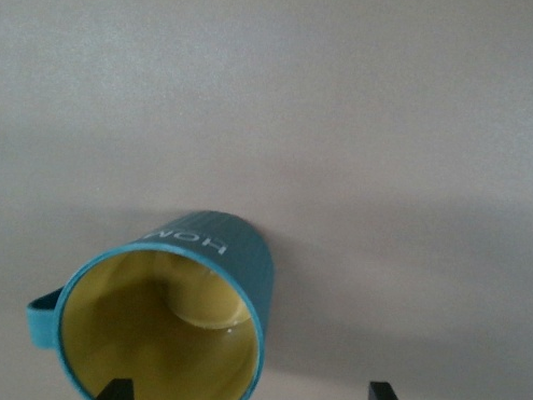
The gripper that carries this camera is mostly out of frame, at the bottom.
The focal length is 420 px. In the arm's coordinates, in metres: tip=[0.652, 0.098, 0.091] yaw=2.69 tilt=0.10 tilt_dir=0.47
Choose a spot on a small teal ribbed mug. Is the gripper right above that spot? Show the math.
Small teal ribbed mug: at (166, 311)
Where the gripper would land: (255, 391)
Gap right in the image ≈ -0.064 m
Gap up in the image ≈ 0.000 m
Image right, in the arm's axes = (cos(yaw), sin(yaw)) = (cos(2.69), sin(2.69)) = (-0.900, 0.436)
Image up, in the arm's axes = (-sin(yaw), cos(yaw)) = (-0.436, -0.900)
Move = gap right · image right + gap up · image up = -0.064 · (-0.900, 0.436) + 0.000 · (-0.436, -0.900) = (0.058, -0.028) m
New position = tip + move = (0.652, 0.098) + (0.058, -0.028) = (0.710, 0.070) m
Distance to move = √(0.058² + (-0.028)²) = 0.064 m
Lined up (within 0.02 m)? 0.064 ≥ 0.02, so no
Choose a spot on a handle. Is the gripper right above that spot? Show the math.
Handle: at (41, 308)
Where the gripper would land: (255, 391)
Gap right in the image ≈ -0.094 m
Gap up in the image ≈ 0.028 m
Image right, in the arm's axes = (cos(yaw), sin(yaw)) = (cos(2.69), sin(2.69)) = (-0.900, 0.436)
Image up, in the arm's axes = (-sin(yaw), cos(yaw)) = (-0.436, -0.900)
Move = gap right · image right + gap up · image up = -0.094 · (-0.900, 0.436) + 0.028 · (-0.436, -0.900) = (0.072, -0.066) m
New position = tip + move = (0.652, 0.098) + (0.072, -0.066) = (0.724, 0.032) m
Distance to move = √(0.072² + (-0.066)²) = 0.098 m
Lined up (within 0.02 m)? 0.098 ≥ 0.02, so no
